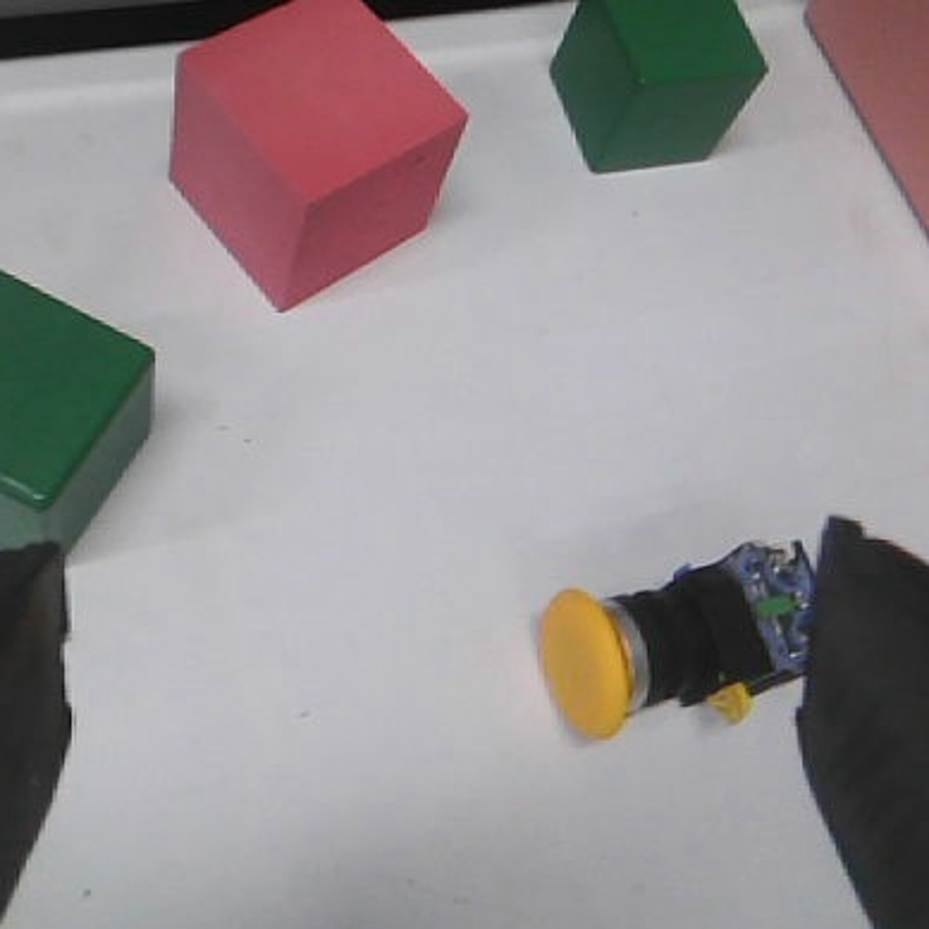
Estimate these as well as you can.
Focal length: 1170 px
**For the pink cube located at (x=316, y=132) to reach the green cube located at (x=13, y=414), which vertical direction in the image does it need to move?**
down

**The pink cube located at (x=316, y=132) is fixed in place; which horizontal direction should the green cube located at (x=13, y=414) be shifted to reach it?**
right

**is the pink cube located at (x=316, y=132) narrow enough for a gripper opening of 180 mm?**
yes

